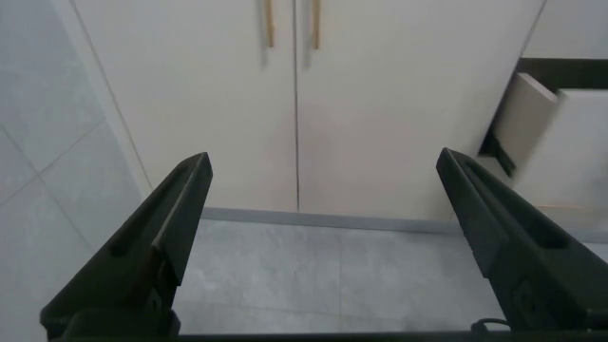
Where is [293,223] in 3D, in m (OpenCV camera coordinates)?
(-0.037, 0.159, 0.980)

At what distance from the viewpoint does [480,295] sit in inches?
32.51

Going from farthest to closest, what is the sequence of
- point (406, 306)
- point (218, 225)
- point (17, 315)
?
1. point (218, 225)
2. point (406, 306)
3. point (17, 315)

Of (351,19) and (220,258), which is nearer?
(351,19)

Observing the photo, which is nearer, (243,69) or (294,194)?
(243,69)

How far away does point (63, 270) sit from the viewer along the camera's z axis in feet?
1.945

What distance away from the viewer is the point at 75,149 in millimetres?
611

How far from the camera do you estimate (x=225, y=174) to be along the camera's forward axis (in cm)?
80.6

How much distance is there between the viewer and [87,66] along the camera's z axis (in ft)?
2.034

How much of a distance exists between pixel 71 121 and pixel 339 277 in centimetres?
73.7

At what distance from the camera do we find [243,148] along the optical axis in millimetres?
747

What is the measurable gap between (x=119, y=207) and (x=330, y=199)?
54.5 centimetres

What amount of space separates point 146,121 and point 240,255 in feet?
1.487

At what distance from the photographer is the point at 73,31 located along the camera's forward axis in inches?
22.68

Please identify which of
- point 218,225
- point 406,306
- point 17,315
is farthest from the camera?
point 218,225

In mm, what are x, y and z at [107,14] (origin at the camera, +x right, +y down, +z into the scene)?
(-364, -294, 556)

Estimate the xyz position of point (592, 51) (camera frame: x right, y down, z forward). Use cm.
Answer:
(53.3, -22.6, 55.8)

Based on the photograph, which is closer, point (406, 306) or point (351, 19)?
point (351, 19)

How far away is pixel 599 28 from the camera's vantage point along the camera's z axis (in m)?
0.534

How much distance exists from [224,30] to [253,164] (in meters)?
0.324

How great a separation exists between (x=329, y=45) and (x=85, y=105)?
51.8 centimetres

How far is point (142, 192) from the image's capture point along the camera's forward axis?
853 millimetres

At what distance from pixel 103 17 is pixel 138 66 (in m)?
0.098
